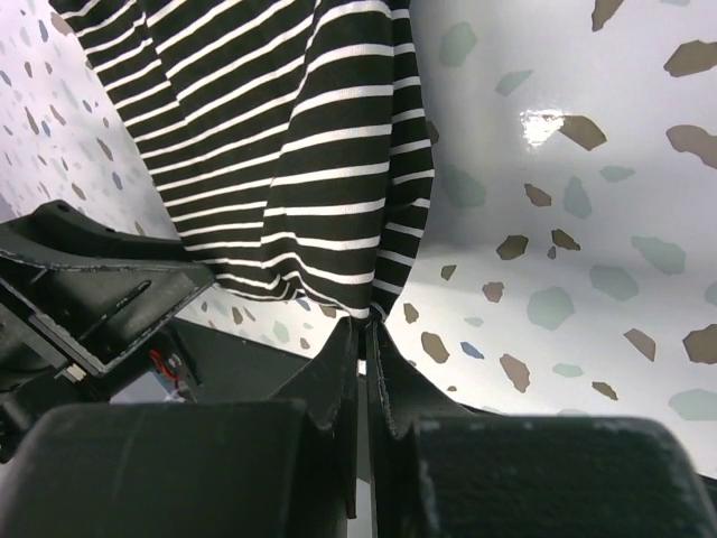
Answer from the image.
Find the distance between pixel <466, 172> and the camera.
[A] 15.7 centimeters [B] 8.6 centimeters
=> A
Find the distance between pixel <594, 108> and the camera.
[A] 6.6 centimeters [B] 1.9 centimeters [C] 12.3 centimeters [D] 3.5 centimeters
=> C
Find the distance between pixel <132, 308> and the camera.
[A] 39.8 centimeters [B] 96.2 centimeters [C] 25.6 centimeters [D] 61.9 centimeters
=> C
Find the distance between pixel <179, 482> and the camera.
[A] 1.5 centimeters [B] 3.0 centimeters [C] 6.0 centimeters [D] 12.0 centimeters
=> B
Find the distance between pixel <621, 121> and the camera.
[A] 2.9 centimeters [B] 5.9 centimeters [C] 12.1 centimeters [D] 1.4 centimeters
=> C
